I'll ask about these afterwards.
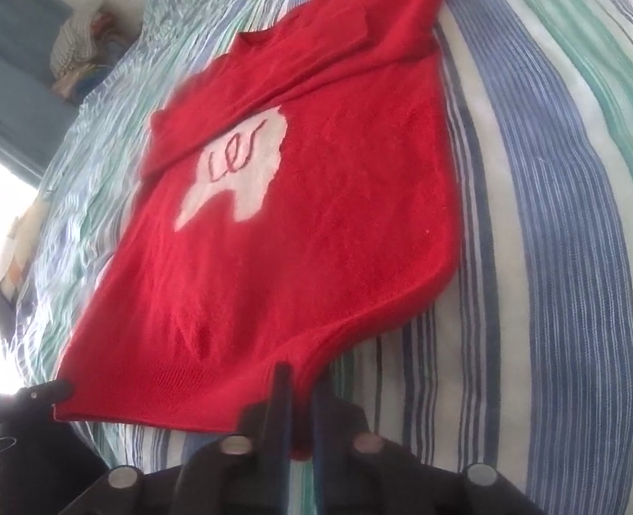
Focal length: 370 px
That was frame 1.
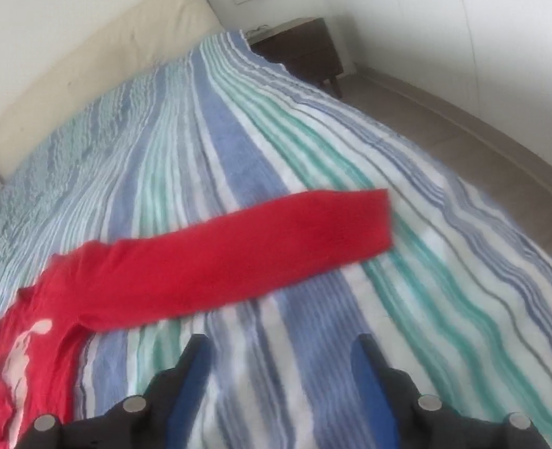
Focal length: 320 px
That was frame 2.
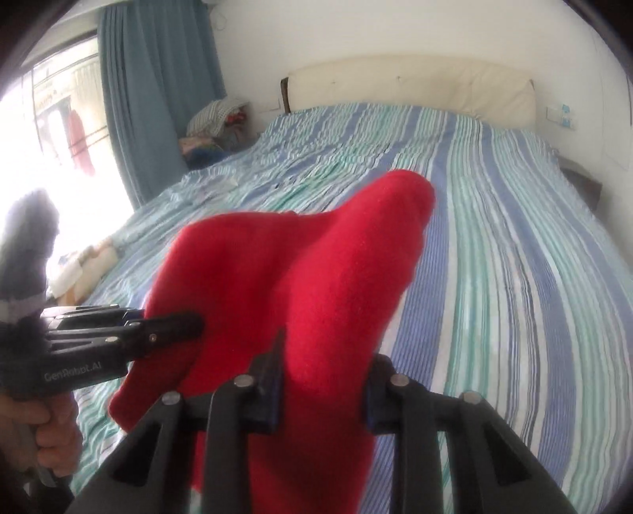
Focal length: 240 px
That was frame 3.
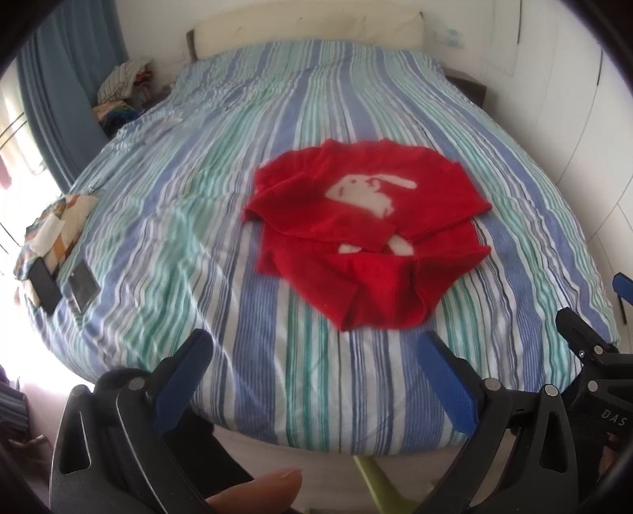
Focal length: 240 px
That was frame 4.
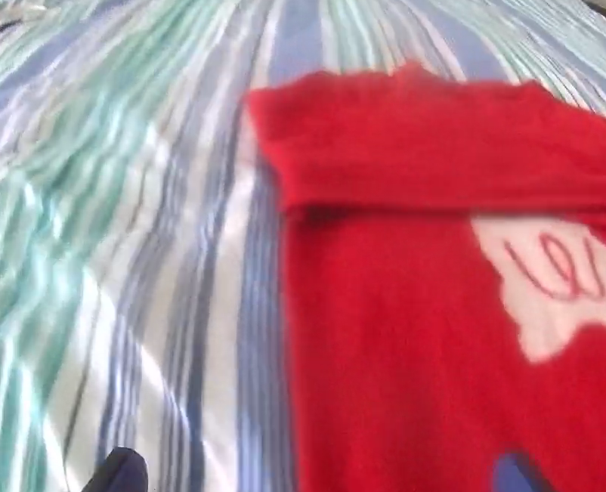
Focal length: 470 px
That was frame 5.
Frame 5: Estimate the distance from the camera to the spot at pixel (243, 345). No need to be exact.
200 millimeters
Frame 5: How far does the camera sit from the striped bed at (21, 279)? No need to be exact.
220 millimeters
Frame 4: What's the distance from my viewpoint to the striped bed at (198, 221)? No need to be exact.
390 millimeters
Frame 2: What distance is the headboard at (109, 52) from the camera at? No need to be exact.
1294 millimeters
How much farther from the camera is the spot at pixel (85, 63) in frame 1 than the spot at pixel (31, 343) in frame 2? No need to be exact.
1320 millimeters
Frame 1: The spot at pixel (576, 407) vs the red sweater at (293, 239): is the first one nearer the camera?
yes
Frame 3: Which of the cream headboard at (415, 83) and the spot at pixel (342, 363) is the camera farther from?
the cream headboard at (415, 83)
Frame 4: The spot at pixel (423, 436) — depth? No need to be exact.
202 millimeters
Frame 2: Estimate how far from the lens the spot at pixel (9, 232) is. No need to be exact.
1066 millimeters
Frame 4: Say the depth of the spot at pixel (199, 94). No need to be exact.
972 millimeters
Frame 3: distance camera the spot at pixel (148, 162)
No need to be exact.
1317 millimeters
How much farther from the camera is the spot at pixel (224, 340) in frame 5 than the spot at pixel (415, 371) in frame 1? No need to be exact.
52 millimeters
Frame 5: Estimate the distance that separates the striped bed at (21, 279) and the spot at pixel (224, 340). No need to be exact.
123 millimeters
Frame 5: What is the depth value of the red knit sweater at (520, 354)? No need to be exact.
201 millimeters
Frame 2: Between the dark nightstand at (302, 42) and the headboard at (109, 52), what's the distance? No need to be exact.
950 millimeters
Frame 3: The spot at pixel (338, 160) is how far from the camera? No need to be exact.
821 millimeters
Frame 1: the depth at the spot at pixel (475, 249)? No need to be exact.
155 millimeters
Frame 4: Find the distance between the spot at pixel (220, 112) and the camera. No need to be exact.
719 millimeters
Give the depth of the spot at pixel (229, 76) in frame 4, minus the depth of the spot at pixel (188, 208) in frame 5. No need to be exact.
781 millimeters
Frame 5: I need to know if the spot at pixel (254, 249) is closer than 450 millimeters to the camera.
yes
